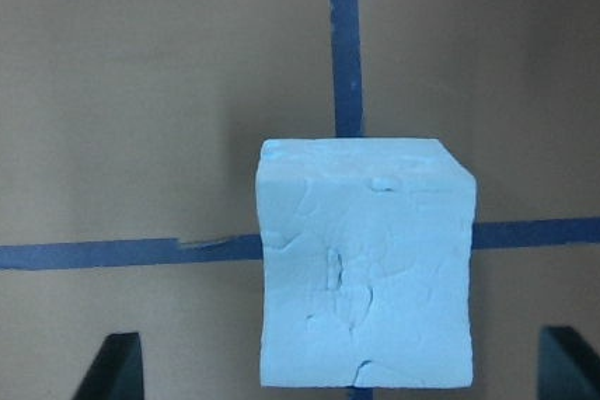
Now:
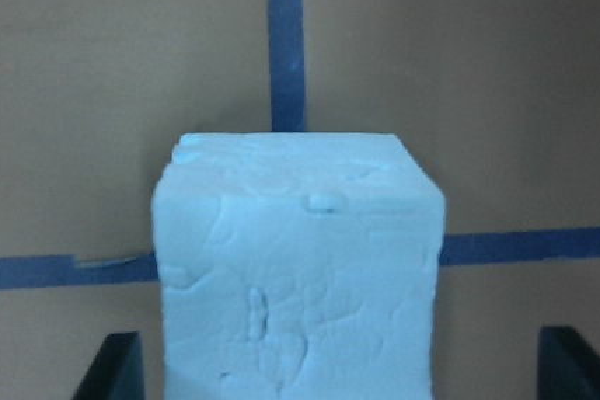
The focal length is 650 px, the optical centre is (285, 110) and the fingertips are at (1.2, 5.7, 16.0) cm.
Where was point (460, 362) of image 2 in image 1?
[496, 331]
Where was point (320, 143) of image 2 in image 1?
[377, 145]
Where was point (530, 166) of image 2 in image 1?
[551, 164]
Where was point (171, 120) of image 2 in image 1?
[255, 129]
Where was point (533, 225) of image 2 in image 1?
[555, 214]
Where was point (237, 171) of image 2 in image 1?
[315, 164]
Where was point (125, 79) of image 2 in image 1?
[219, 97]
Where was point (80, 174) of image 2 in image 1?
[184, 173]
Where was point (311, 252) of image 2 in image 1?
[375, 221]
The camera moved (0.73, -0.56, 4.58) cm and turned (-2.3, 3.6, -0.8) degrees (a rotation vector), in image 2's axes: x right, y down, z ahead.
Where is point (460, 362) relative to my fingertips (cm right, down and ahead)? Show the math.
In image 1: (496, 331)
Lens distortion: small
With the camera's turn undone = (496, 331) rotated by (2.3, -3.6, 0.8) degrees = (447, 301)
Disparity in y = 301 - 362 = -61 px
Pixels from centre = 301 - 110 = 191 px
Depth = (focal length * move down - pixels from centre * move ahead) / disparity = (650 * (-0.56) - 191 * 4.58) / (-61) = (-364 - 874.78) / (-61) = -1238.78 / (-61) = 20.3 cm
Right of the camera = (x - centre x) * depth / focal length = (460 - 285) * 20.3 / 650 = 5.5 cm
Down from the camera = (y - centre y) * depth / focal length = (362 - 110) * 20.3 / 650 = 7.9 cm
From the fingertips = (right, down, depth) - fingertips = (5.5, 7.9, 20.3) - (1.2, 5.7, 16.0) = (4.3, 2.2, 4.3) cm
If I closed now, would that point be between the fingertips? no
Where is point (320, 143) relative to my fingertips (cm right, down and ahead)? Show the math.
In image 1: (377, 145)
Lens distortion: small
With the camera's turn undone = (377, 145) rotated by (2.3, -3.6, 0.8) degrees = (335, 120)
Disparity in y = 120 - 143 = -23 px
Pixels from centre = 120 - 110 = 10 px
Depth = (focal length * move down - pixels from centre * move ahead) / disparity = (650 * (-0.56) - 10 * 4.58) / (-23) = (-364 - 45.8) / (-23) = -409.8 / (-23) = 17.8 cm
Right of the camera = (x - centre x) * depth / focal length = (320 - 285) * 17.8 / 650 = 1.0 cm
Down from the camera = (y - centre y) * depth / focal length = (143 - 110) * 17.8 / 650 = 0.9 cm
From the fingertips = (right, down, depth) - fingertips = (1.0, 0.9, 17.8) - (1.2, 5.7, 16.0) = (-0.2, -4.8, 1.8) cm
If I closed now, would that point be between the fingertips? no
